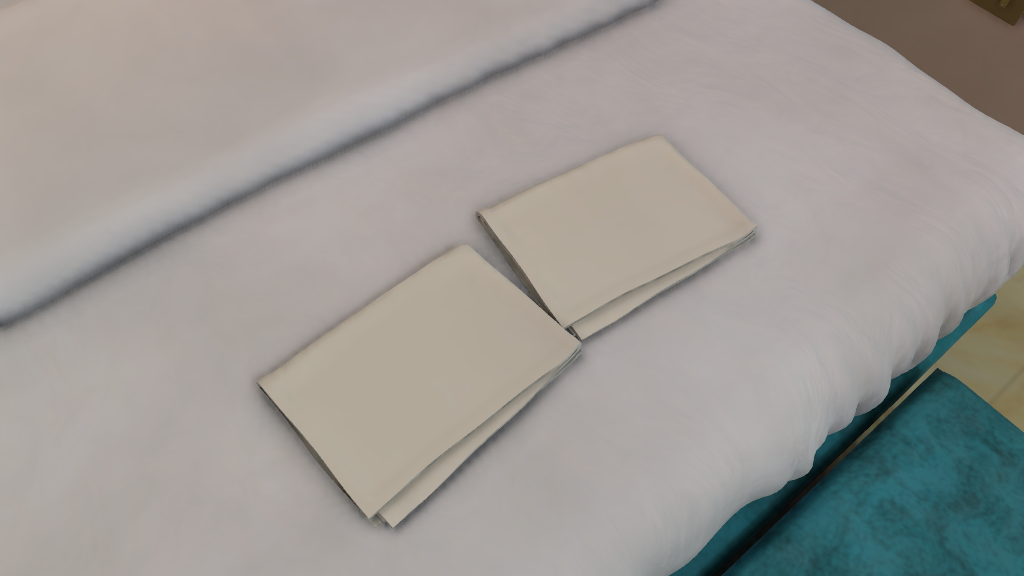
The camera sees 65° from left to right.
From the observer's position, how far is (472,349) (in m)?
1.013

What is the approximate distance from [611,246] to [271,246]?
465mm

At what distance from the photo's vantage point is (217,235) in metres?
1.107

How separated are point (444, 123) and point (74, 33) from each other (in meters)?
0.579

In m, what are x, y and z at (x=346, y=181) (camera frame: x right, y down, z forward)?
(-0.239, -0.154, 1.173)

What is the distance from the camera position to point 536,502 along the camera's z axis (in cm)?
92.2

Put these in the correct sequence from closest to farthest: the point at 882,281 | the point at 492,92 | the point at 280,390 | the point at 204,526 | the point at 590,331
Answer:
the point at 204,526
the point at 280,390
the point at 590,331
the point at 882,281
the point at 492,92

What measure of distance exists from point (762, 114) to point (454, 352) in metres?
0.664

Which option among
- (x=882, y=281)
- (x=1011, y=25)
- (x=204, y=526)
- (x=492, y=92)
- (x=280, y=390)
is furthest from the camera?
(x=1011, y=25)

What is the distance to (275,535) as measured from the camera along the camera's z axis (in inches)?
34.85

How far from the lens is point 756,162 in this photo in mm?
1243

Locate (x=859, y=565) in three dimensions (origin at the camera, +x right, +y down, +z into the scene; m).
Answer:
(0.463, 0.370, 1.079)

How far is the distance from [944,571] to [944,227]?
1.593 ft

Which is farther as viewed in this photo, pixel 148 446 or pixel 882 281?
pixel 882 281

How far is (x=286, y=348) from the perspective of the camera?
3.334 feet

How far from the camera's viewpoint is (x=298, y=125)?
1155mm

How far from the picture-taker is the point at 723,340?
3.474 ft

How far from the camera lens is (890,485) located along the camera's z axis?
3.770 ft

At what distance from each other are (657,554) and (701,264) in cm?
39.7

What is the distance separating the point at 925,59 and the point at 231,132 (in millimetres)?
1715

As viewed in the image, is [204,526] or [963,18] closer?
[204,526]

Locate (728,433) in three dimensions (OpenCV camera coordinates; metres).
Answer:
(0.266, 0.179, 0.996)

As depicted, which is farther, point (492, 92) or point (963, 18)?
point (963, 18)
